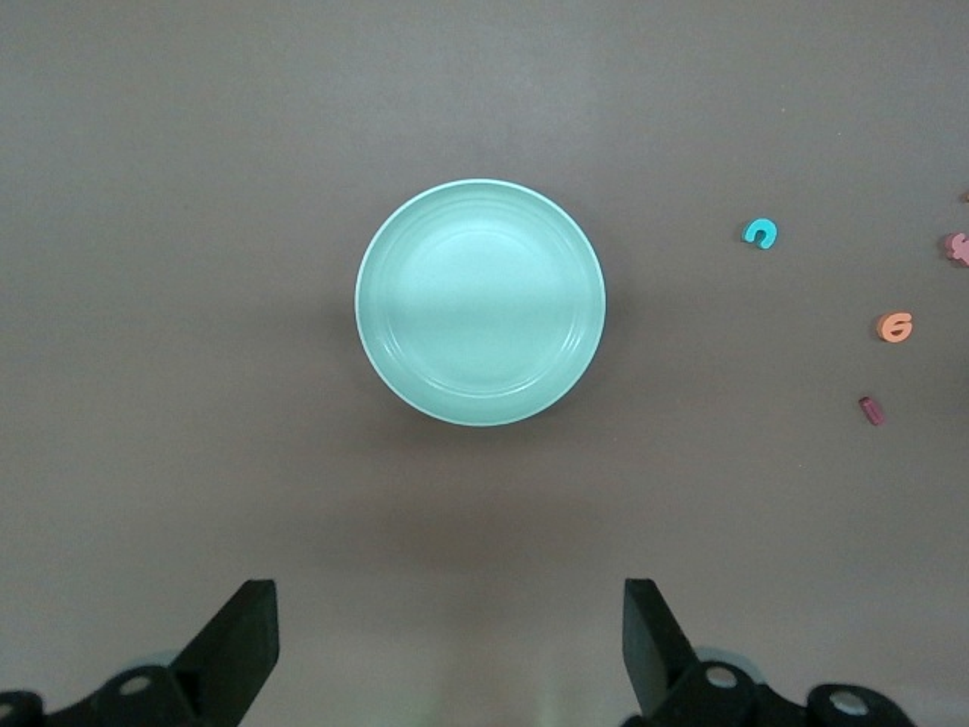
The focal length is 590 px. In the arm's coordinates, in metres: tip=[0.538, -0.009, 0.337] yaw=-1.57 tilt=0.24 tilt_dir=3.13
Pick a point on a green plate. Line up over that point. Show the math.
Green plate: pixel (482, 291)
Going straight down, the gripper lands at: (477, 314)
Gap right in the image ≈ 0.004 m
Gap up in the image ≈ 0.019 m
Image right, in the arm's axes = (cos(yaw), sin(yaw)) = (cos(-1.57), sin(-1.57)) = (0.001, -1.000)
Image up, in the arm's axes = (-sin(yaw), cos(yaw)) = (1.000, 0.001)
Move = gap right · image right + gap up · image up = 0.004 · (0.001, -1.000) + 0.019 · (1.000, 0.001) = (0.019, -0.004) m
Goal = tip + move = (0.538, -0.009) + (0.019, -0.004) = (0.557, -0.013) m
Length of the move = √(0.019² + (-0.004)²) = 0.019 m
Lined up already (within 0.02 m)? 0.019 < 0.02, so yes
